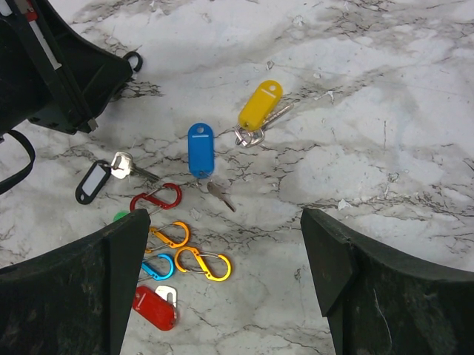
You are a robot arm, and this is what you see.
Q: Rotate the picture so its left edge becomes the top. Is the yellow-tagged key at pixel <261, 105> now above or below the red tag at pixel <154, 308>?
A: below
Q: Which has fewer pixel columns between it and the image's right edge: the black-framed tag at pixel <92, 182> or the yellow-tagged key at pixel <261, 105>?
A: the yellow-tagged key
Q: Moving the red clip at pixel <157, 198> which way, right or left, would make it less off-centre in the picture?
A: right
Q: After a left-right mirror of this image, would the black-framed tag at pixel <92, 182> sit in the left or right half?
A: right
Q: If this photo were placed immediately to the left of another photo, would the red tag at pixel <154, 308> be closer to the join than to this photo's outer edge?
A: no
